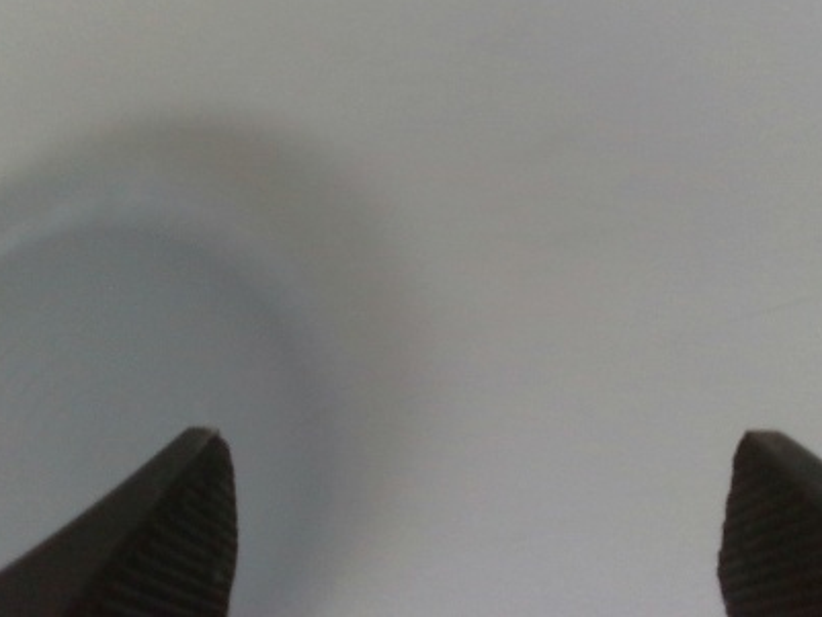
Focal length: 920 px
**Question:** The gripper tips — how far from the grey bowl seen at (66,394) (centimetres)? Leave out the unit.
**Answer:** 22.8

